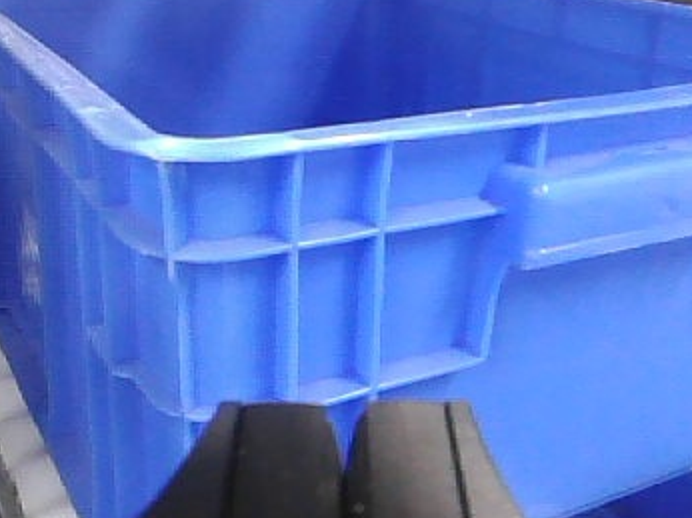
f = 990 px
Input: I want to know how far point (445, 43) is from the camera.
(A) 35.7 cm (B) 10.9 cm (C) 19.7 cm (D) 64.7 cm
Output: D
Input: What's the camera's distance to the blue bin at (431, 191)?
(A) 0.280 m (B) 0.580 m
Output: A
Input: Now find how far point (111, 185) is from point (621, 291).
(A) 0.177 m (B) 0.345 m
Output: A
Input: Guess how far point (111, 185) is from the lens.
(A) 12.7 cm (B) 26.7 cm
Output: B
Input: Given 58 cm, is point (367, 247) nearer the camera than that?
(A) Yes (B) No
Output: A
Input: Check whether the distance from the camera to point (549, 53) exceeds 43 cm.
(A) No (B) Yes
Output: B
